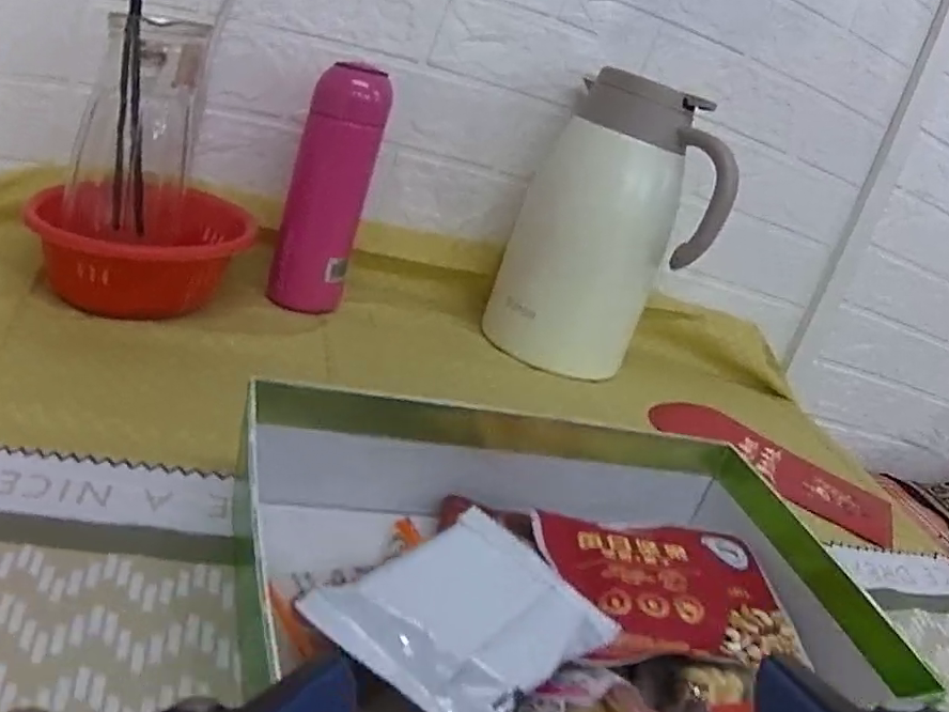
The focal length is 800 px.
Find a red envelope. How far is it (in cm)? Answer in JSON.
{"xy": [872, 511], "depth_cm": 64.7}
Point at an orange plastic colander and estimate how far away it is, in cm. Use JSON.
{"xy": [124, 275], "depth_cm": 45.1}
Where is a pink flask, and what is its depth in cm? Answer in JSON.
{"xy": [349, 102], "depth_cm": 52.2}
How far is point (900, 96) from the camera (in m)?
0.746
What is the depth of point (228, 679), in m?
0.276
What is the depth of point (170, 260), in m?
0.452
